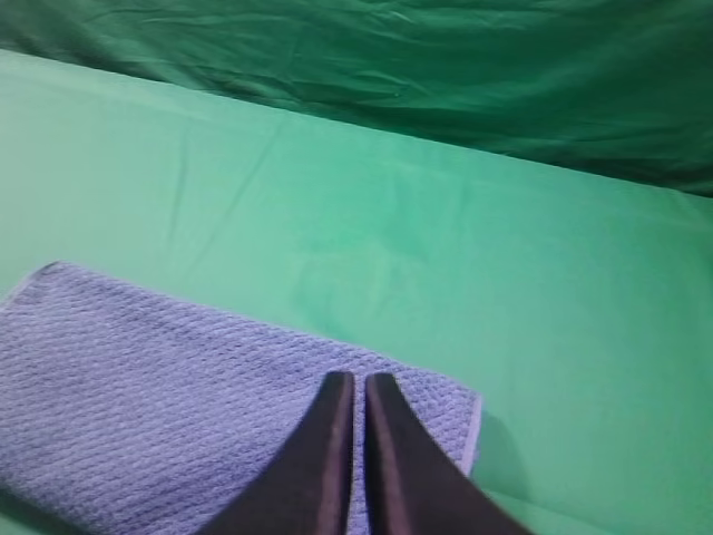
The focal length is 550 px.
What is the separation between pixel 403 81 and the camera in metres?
0.615

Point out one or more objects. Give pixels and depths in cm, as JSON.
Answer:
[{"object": "towel", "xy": [166, 380], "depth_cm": 42.7}]

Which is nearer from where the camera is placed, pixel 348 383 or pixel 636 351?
pixel 348 383

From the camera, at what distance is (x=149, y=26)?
0.684 m

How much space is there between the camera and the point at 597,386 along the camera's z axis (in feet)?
1.449

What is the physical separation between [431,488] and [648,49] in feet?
1.749

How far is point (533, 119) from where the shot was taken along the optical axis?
59.6cm

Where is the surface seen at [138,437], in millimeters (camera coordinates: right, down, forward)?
(-155, 131, 399)

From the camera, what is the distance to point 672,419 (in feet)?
1.390

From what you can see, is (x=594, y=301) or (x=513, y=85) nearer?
(x=594, y=301)

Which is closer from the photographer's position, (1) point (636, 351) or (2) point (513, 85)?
(1) point (636, 351)

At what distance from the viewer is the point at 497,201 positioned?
0.563 m

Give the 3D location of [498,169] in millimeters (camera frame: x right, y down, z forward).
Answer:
(153, -90, 589)

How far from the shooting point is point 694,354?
454 millimetres

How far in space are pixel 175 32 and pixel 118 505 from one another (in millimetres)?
540

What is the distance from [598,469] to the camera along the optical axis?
40.5 cm

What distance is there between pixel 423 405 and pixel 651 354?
20.1 cm

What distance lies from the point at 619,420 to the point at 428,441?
397 mm
